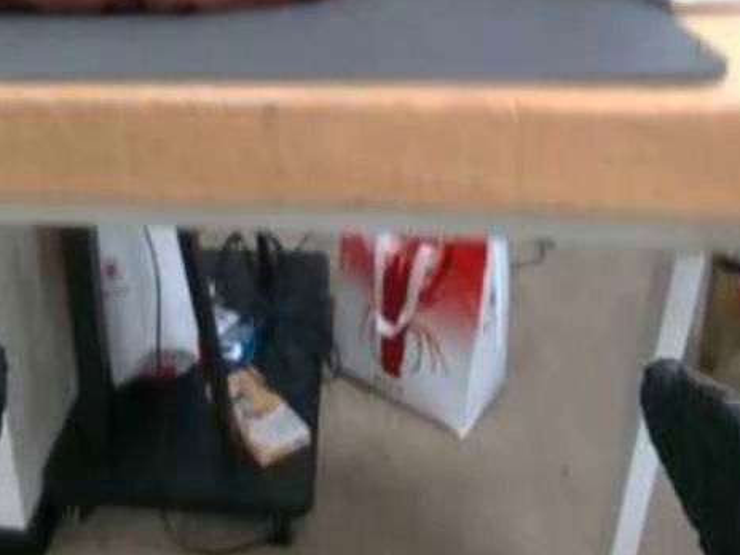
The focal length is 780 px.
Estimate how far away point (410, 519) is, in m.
1.21
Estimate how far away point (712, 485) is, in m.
0.11
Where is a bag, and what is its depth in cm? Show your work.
Location: (421, 305)
Edges: (336, 331), (506, 337)
Size in the image = sqrt((506 - 336)^2 + (337 - 331)^2) = 170 px
Actual size ≈ 30.1 cm
Depth = focal length * actual size / size in the image = 780 * 30.1 / 170 = 138.1 cm
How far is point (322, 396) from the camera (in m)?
1.43
